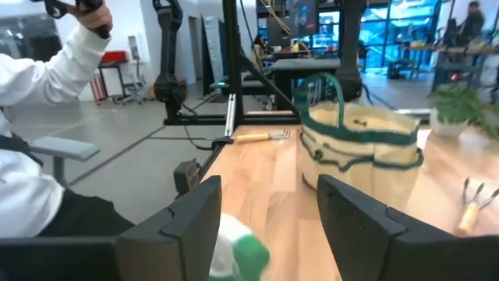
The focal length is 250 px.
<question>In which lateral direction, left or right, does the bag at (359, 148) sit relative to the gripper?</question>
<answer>right</answer>
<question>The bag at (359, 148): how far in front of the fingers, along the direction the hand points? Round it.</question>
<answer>~9in</answer>
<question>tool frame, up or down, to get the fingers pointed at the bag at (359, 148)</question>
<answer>down</answer>
